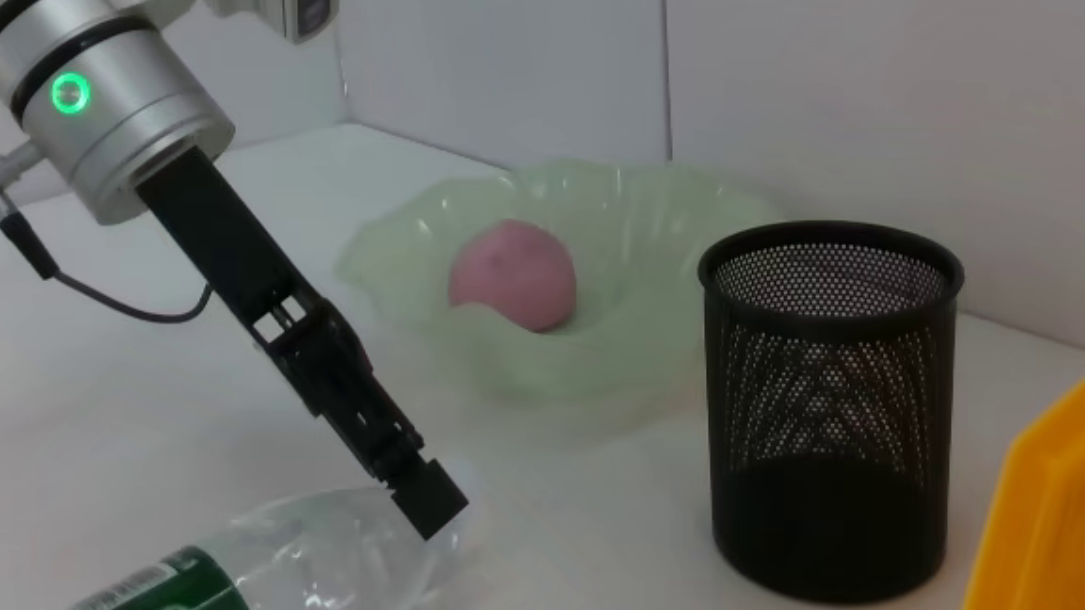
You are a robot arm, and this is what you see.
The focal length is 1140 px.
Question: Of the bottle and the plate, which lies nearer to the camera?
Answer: the bottle

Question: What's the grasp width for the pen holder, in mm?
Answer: around 75 millimeters

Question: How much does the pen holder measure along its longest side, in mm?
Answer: around 128 millimeters

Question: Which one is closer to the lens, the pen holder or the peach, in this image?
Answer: the pen holder

